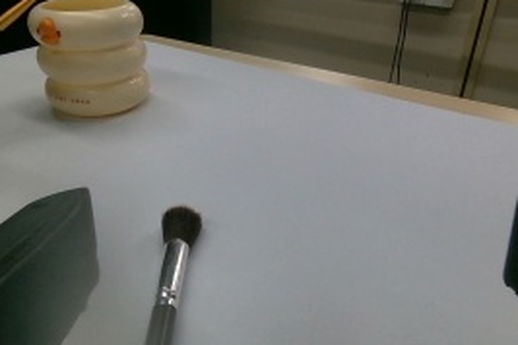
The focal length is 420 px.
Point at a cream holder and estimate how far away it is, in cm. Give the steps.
Position in the image: (86, 28)
Endpoints: (37, 60), (145, 50)
Size in pixels = sqrt((145 - 37)^2 + (60 - 50)^2) = 108 px
True size: about 9.8 cm
Depth = focal length * true size / size in pixels = 420 * 9.8 / 108 = 38.1 cm
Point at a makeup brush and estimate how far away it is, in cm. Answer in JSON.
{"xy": [181, 218], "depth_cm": 25.4}
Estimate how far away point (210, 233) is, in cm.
26.5
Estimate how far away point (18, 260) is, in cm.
6.2
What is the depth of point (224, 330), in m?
0.203
